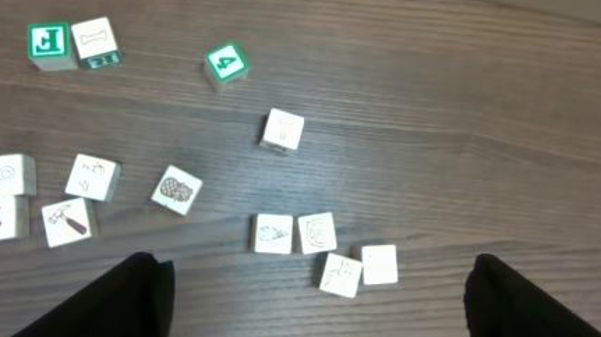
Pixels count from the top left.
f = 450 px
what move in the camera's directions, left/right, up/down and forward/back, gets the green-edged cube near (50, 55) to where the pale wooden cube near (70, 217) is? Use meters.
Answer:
0.03 to the right, 0.13 down, 0.02 back
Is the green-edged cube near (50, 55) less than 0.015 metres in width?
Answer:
No
